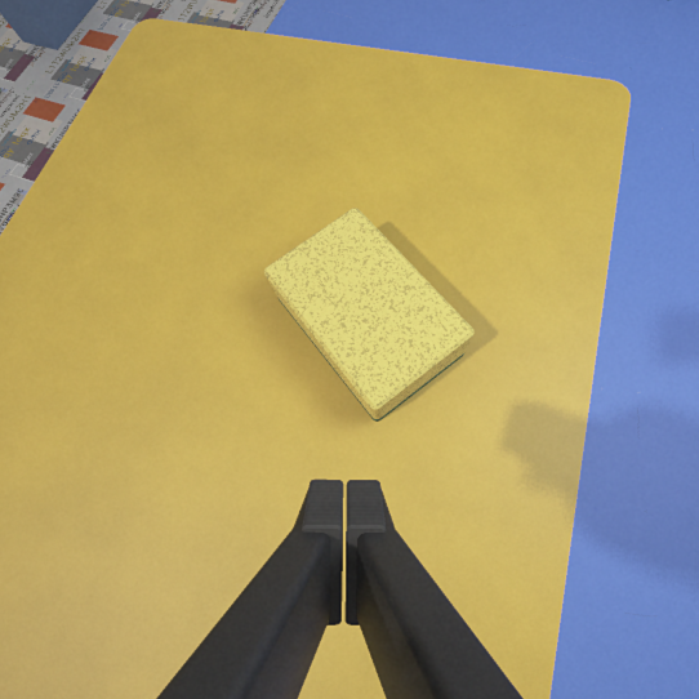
Would you say the spot at (653, 405) is behind the spot at (352, 61), depth-wise, from the camera's view? Format: JSON
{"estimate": false}
The spot at (315, 290) vs the spot at (200, 38), which is nearer the lens? Format: JSON
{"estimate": "spot at (315, 290)"}
Is it the sponge seen at (369, 312) or the spot at (161, 151) that's farther from the camera? Format: JSON
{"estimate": "spot at (161, 151)"}
Depth estimate for the spot at (617, 348), please. (Unit: inches) Format: JSON
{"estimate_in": 10.2}
What's the distance between the spot at (200, 38) and the sponge seen at (369, 312), in inches? Format: JSON
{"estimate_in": 12.9}
